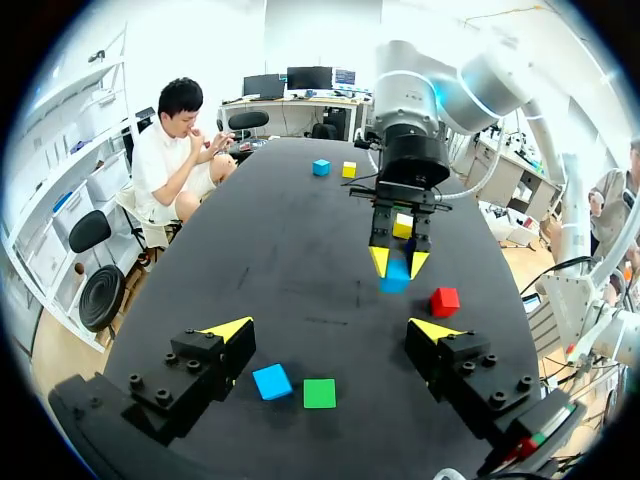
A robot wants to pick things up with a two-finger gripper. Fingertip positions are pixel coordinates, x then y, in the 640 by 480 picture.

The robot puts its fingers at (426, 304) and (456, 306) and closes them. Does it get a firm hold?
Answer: Yes

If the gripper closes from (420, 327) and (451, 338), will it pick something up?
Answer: No

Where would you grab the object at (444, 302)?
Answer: [[427, 309], [456, 312]]

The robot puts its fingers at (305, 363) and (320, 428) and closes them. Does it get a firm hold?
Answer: Yes

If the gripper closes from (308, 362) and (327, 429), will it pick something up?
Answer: Yes

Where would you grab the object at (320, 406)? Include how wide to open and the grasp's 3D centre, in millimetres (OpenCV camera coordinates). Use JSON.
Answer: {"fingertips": [[303, 370], [337, 418]], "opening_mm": 66, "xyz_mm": [-10, 156, 179]}

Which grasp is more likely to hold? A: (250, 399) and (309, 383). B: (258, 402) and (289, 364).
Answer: B

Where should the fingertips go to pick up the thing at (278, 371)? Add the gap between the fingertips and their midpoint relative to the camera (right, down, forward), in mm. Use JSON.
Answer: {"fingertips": [[262, 402], [289, 366]], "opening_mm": 54, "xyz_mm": [-57, 149, 182]}

